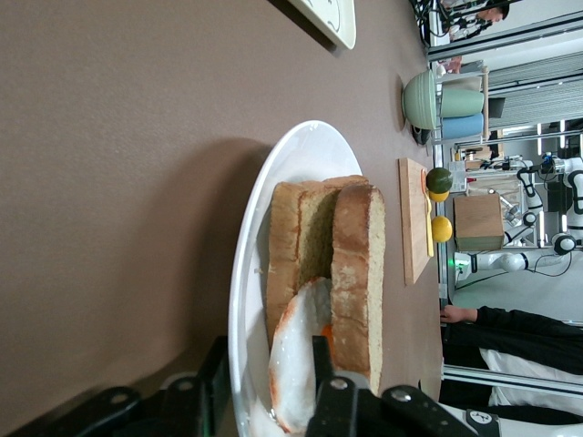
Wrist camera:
Query: Is the spot at pixel (388, 380) nearer than 31 cm to the camera or not?
Result: no
Query: Check the photo: how much farther is the spot at pixel (327, 226) than the spot at pixel (121, 66)? Answer in centimetres.
Result: 8.7 cm
Query: Which is more close to camera, the spot at pixel (484, 232) or the spot at pixel (159, 259)?
Result: the spot at pixel (159, 259)
Query: At what distance from the camera does the spot at pixel (260, 297) appear? Answer in centimetres.
Result: 20.0 cm
